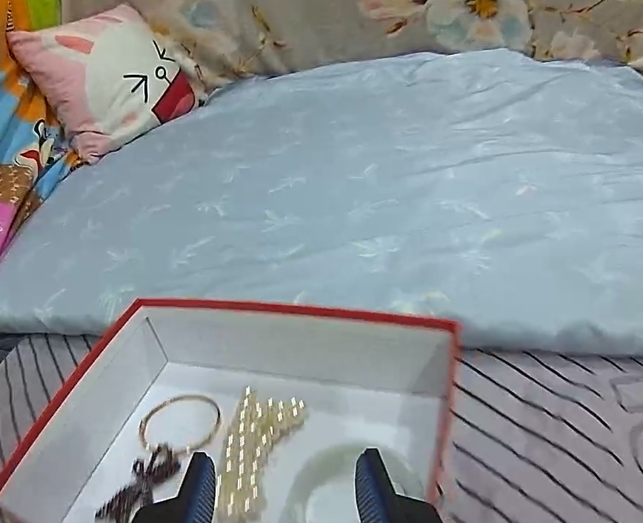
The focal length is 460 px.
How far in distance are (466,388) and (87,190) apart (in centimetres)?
64.5

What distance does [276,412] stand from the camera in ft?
0.899

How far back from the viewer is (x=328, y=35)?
958 millimetres

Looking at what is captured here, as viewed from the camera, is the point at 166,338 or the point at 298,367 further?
the point at 166,338

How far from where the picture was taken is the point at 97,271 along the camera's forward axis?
1.447ft

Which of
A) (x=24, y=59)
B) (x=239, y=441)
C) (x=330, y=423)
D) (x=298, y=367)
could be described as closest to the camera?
(x=239, y=441)

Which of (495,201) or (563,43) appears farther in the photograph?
(563,43)

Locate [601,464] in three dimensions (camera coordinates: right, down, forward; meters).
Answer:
(0.168, 0.108, 0.213)

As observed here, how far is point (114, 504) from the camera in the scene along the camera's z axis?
0.242m

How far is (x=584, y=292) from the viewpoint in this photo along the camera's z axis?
30.2 centimetres

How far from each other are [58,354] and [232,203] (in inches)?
9.75

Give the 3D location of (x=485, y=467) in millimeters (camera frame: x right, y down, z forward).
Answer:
(97, 113, 232)

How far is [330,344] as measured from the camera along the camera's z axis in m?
0.288

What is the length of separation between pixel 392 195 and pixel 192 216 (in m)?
0.216

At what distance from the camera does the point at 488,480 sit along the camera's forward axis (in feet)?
0.736

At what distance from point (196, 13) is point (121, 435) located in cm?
98.6

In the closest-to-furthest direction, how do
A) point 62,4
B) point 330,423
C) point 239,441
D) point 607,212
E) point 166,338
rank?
point 239,441 → point 330,423 → point 166,338 → point 607,212 → point 62,4

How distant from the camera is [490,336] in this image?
29.6 cm

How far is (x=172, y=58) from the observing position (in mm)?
982

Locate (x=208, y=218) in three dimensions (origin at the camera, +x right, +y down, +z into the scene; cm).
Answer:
(-12.0, -4.8, 48.5)

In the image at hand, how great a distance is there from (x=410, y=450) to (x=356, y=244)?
0.181 meters

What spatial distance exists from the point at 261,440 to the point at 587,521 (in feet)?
0.648

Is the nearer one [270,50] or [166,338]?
[166,338]
